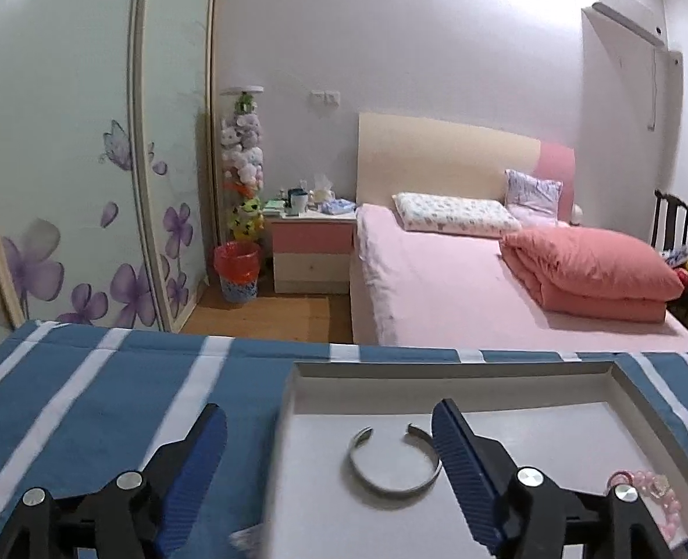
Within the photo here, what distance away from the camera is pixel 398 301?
1.100 m

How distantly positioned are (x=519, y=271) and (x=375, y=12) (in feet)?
5.521

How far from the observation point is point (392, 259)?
4.573 feet

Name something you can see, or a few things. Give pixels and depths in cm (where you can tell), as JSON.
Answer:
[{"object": "pink bead bracelet", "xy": [649, 490]}, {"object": "striped blue cloth", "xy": [69, 402], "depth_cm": 24.2}, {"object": "white tray", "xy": [447, 371], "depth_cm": 28.2}, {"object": "silver cuff bangle", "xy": [392, 463]}]

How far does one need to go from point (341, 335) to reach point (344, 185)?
0.947m

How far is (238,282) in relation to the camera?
1.864 metres

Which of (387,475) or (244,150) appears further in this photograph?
(244,150)

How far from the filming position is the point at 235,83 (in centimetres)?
185.0

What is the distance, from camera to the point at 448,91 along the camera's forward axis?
190.2 centimetres

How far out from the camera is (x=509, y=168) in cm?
200.2

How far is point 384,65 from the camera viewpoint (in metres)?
1.843

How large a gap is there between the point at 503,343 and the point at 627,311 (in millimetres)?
631

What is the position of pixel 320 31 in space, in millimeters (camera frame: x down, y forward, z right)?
(-1475, 1750, -122)

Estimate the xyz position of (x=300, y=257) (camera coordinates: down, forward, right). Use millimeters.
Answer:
(-123, 1947, -236)

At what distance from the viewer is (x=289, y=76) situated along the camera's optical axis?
185.6cm

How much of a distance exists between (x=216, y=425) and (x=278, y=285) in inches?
76.70

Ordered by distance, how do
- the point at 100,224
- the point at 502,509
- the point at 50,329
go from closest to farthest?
the point at 502,509
the point at 50,329
the point at 100,224

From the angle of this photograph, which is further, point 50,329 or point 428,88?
point 428,88
